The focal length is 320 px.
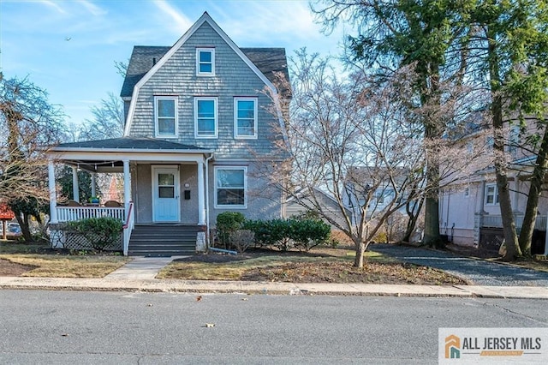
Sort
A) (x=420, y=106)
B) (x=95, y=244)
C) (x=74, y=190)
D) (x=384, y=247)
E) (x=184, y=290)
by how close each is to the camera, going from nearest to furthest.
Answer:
(x=184, y=290)
(x=420, y=106)
(x=95, y=244)
(x=74, y=190)
(x=384, y=247)

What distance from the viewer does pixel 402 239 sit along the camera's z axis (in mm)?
18859

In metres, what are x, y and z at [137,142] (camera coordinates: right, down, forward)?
(-5.57, -1.62, 13.24)

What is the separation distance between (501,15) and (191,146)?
1126 cm

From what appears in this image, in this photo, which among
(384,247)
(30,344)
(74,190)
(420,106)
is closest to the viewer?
(30,344)

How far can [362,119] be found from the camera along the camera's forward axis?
8281 millimetres

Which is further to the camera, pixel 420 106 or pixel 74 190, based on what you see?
pixel 74 190

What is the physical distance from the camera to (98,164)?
1419cm

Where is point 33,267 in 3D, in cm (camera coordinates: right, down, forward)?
(-654, 232, 884)

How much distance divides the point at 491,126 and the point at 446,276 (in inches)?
209

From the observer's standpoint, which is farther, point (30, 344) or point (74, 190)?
point (74, 190)

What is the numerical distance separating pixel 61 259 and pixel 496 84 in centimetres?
1421

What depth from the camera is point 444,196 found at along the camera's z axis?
76.8ft

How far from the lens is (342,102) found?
8.32 m

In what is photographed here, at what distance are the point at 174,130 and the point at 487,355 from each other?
541 inches

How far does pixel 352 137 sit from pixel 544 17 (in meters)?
6.79

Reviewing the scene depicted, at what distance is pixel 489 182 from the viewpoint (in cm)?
1811

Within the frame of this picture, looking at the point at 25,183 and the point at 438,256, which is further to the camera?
the point at 438,256

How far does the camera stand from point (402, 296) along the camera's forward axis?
687 centimetres

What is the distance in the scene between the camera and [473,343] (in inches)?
175

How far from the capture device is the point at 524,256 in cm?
1175

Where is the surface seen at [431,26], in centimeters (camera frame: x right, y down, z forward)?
(495, -487, 1017)

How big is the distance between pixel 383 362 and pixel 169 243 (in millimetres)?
9755
